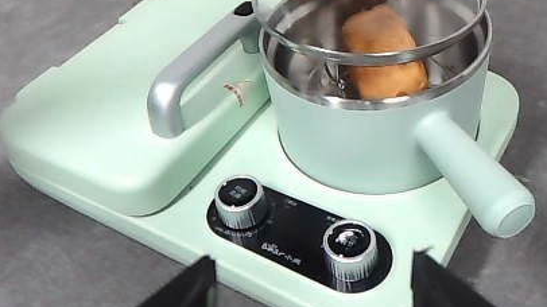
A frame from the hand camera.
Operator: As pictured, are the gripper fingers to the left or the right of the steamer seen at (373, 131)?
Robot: left
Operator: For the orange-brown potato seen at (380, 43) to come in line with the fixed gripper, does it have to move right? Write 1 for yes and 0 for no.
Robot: 0
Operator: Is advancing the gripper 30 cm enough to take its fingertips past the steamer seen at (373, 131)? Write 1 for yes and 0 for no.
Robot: 1
